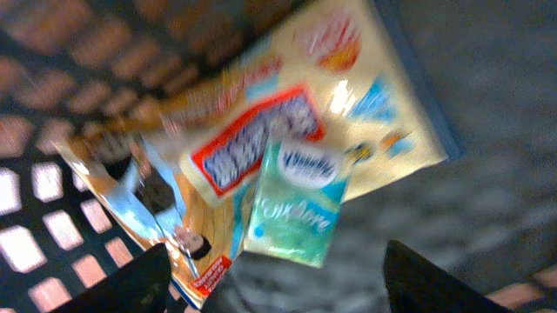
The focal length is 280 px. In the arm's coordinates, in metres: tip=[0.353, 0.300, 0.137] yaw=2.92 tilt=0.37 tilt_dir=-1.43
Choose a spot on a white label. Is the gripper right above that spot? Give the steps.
White label: pixel (308, 165)
Spot straight below the gripper: (294, 202)
Error right in the image ≈ 0.009 m
Error up in the image ≈ 0.021 m
Image right, in the arm's axes = (cos(yaw), sin(yaw)) = (cos(2.92), sin(2.92)) = (-0.976, 0.220)
Image up, in the arm's axes = (-sin(yaw), cos(yaw)) = (-0.220, -0.976)
Move = error right × image right + error up × image up = 0.009 × (-0.976, 0.220) + 0.021 × (-0.220, -0.976) = (-0.013, -0.019) m
New position = tip + move = (0.353, 0.300) + (-0.013, -0.019) = (0.340, 0.281) m
Length of the move = √((-0.013)² + (-0.019)²) = 0.023 m
Lined up (within 0.02 m)? 0.023 ≥ 0.02, so no
